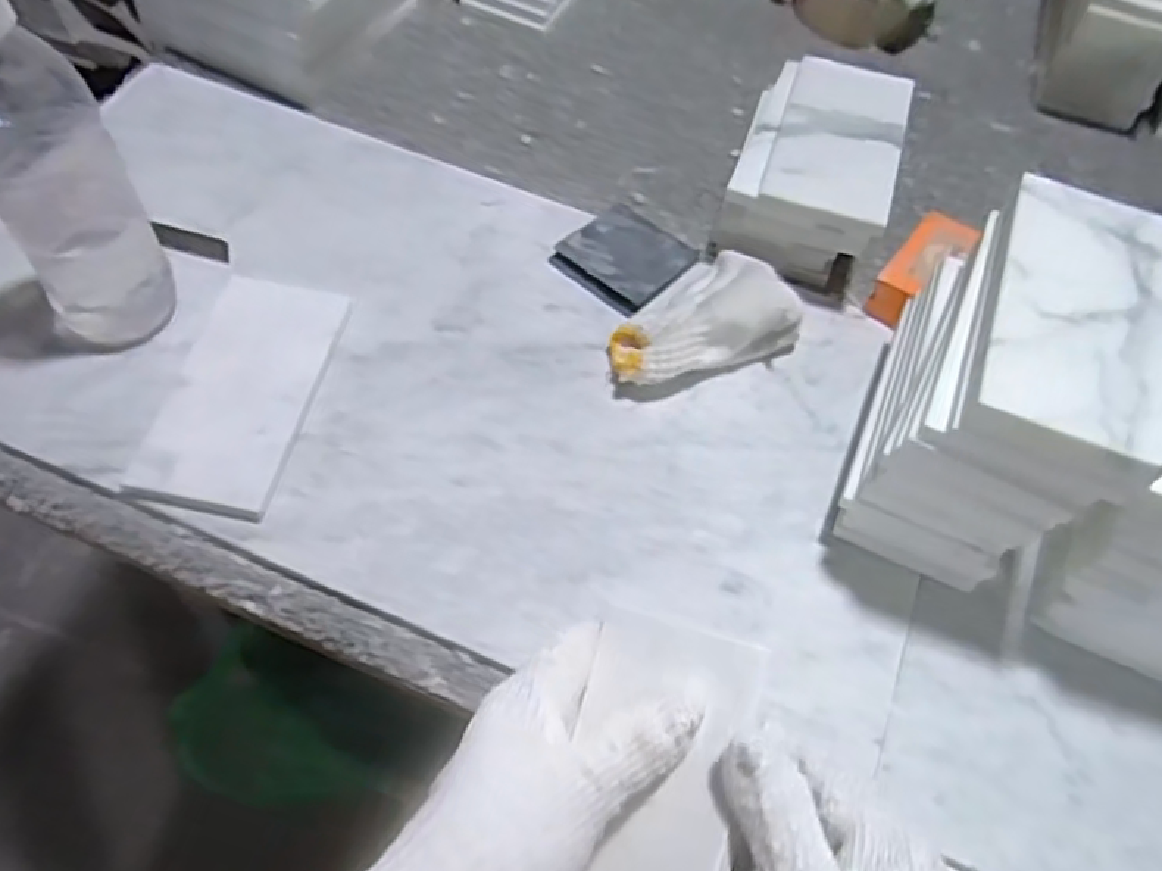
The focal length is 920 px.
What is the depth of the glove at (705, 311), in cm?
55.1
